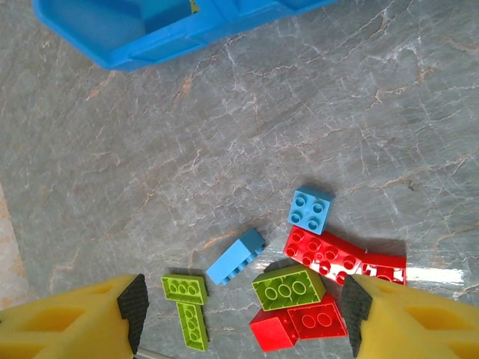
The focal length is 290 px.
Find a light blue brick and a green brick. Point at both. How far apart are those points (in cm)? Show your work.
Light blue brick: pixel (236, 256), depth ≈ 28.8 cm
Green brick: pixel (288, 287), depth ≈ 27.5 cm
Gap in the image plane ≈ 5.5 cm
Depth gap = 28.8 − 27.5 = 1.3 cm
Total distance = √(gap in the image plane² + depth gap²) = √(5.5² + 1.3²) = 5.7 cm
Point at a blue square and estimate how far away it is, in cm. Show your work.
Pixel: (310, 207)
Opposite edges: (303, 228), (316, 188)
Span in pixels = √((316 − 303)² + (228 − 188)²) = 42 px
Real span ≈ 3.7 cm
Depth = focal length × real span ÷ span in pixels = 290 × 3.7 ÷ 42 = 25.5 cm
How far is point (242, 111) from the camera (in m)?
0.289
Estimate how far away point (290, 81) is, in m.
0.260
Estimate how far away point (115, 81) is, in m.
0.374
